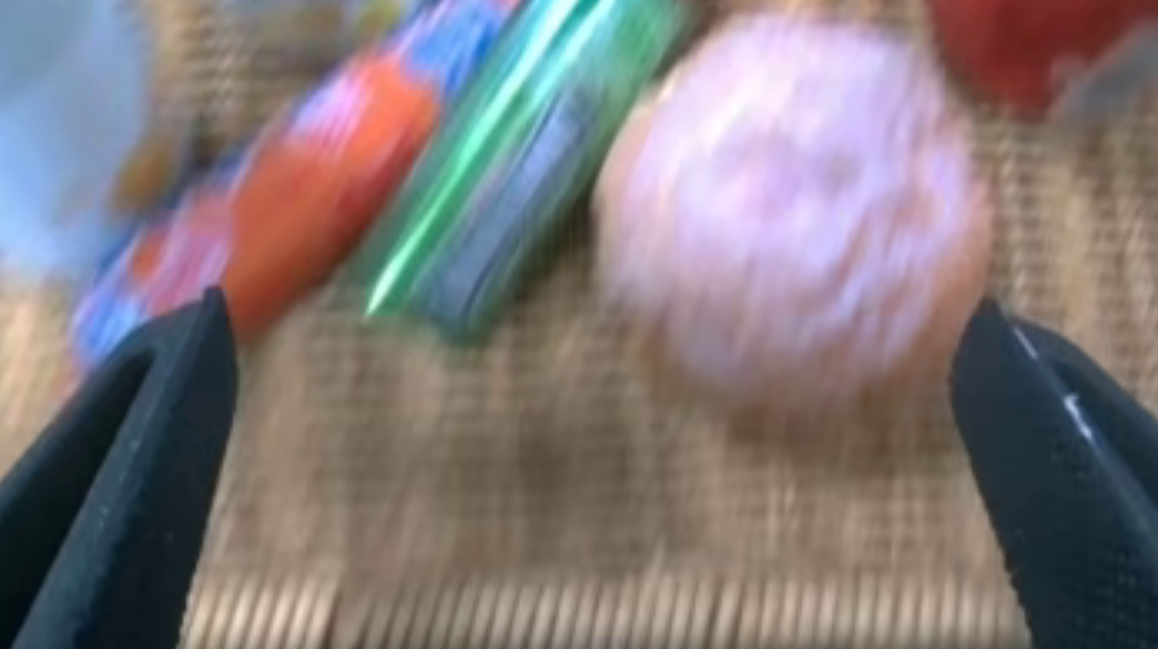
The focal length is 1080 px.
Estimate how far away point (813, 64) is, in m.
0.185
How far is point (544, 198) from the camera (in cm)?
21.6
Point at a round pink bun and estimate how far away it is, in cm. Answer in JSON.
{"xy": [793, 251], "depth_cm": 17.9}
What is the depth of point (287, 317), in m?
0.233
